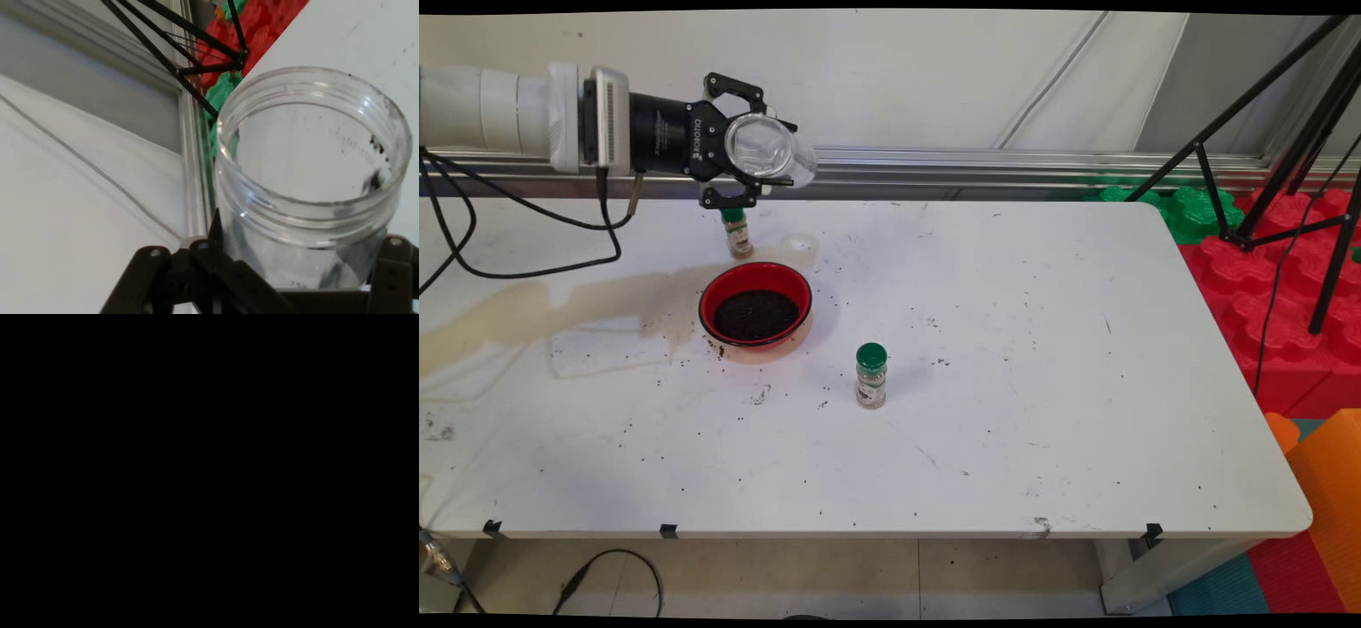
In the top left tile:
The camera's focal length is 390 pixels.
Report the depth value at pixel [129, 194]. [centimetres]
Pixel [129, 194] sits about 80.7 centimetres away.
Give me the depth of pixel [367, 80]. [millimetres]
I'd estimate 557 millimetres.
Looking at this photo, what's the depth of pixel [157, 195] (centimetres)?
Looks like 85.6 centimetres.
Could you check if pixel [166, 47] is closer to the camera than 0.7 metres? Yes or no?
no
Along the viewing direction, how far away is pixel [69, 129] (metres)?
Estimated at 0.828 metres.
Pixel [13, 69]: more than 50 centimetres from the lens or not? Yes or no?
yes
